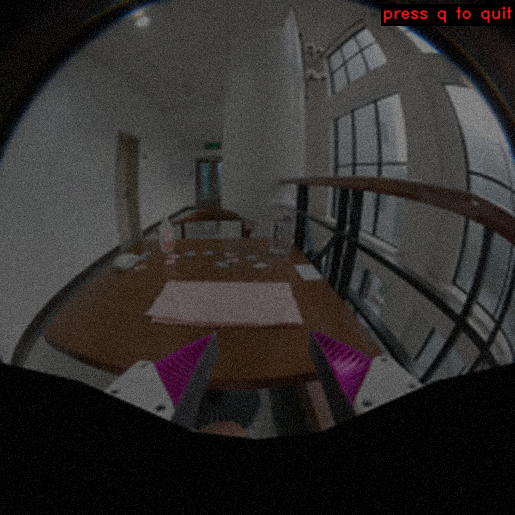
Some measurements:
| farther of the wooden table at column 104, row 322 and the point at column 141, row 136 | The point at column 141, row 136. |
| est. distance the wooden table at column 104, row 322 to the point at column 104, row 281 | 0.22 m. |
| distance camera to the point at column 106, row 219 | 2.45 m. |
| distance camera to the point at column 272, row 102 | 1.54 m. |
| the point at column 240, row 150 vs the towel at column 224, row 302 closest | The towel at column 224, row 302. |
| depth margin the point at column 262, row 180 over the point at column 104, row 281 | 1.30 m. |
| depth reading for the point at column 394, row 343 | 0.42 m. |
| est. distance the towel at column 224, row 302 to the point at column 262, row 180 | 1.57 m. |
